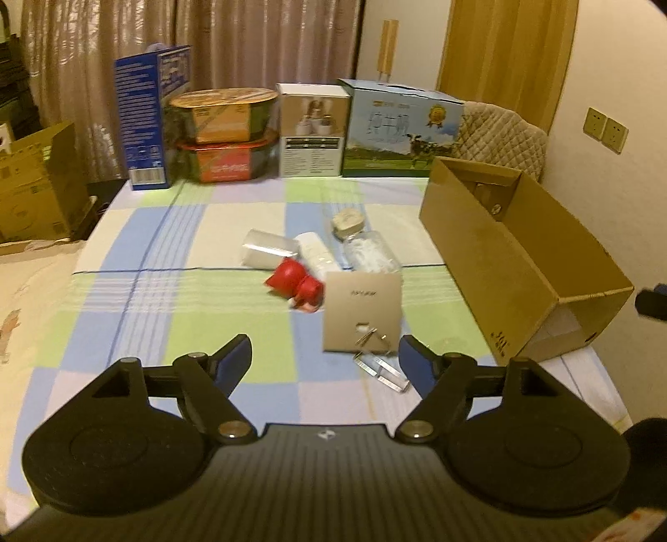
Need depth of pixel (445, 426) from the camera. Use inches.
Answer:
2.4 in.
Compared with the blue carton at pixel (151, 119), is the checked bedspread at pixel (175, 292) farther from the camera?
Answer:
No
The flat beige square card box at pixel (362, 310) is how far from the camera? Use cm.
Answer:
Estimated at 33.6 cm.
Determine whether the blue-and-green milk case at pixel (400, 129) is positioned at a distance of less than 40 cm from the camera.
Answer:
No
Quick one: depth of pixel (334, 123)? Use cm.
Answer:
That's 57.1 cm.
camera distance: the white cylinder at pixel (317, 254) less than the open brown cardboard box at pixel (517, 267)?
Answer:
No
